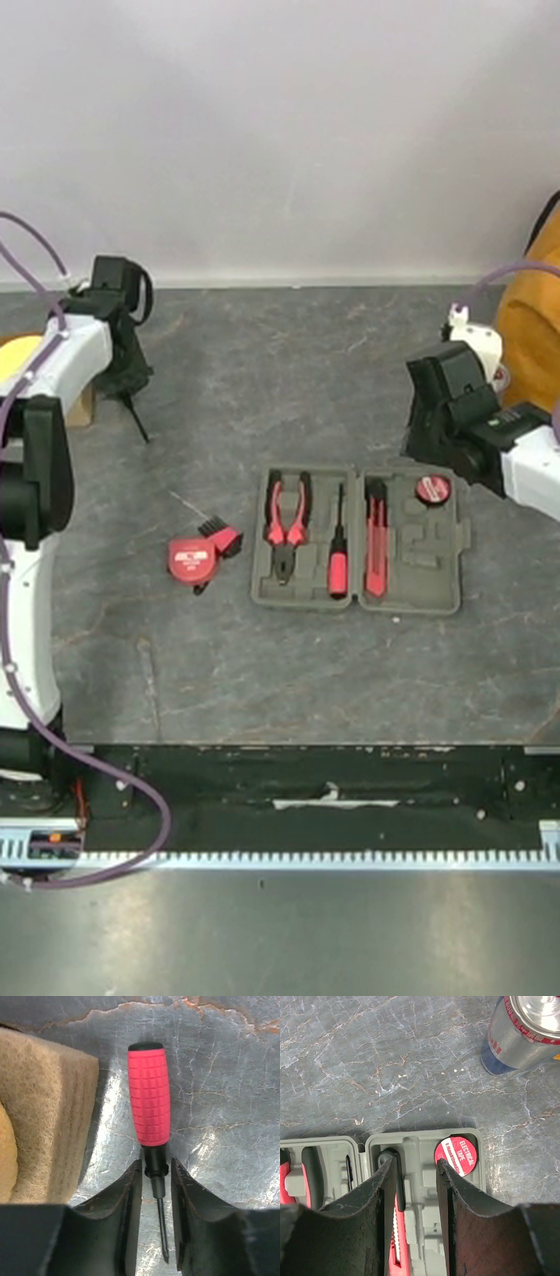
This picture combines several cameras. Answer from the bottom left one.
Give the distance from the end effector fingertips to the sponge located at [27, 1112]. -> It measures 8.2 cm.
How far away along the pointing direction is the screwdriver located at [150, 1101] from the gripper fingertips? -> Around 1.4 cm to go.
